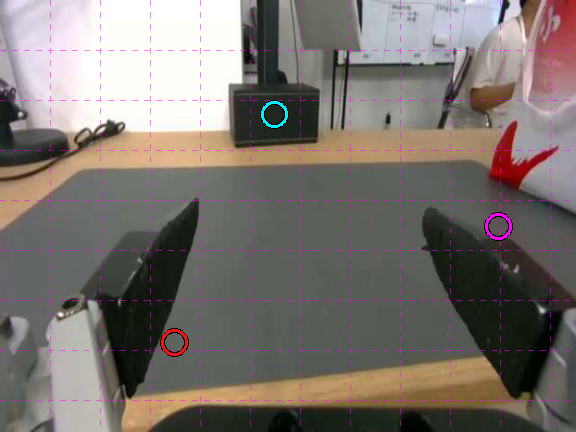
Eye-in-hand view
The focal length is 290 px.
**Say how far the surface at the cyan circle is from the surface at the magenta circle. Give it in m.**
0.452 m

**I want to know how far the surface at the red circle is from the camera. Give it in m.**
0.243 m

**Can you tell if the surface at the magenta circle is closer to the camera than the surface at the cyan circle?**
yes

